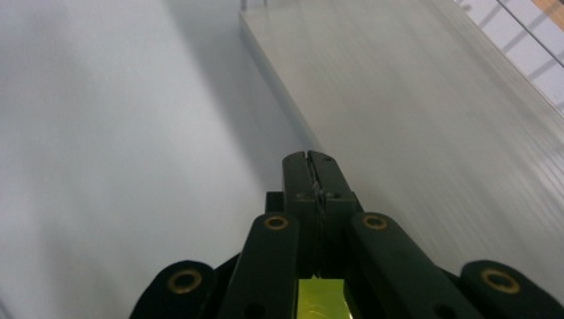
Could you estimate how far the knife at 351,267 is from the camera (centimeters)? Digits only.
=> Knife not found
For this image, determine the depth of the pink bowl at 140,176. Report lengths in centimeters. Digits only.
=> Not found
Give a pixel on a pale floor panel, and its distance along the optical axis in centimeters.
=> 431,100, 17.8 cm
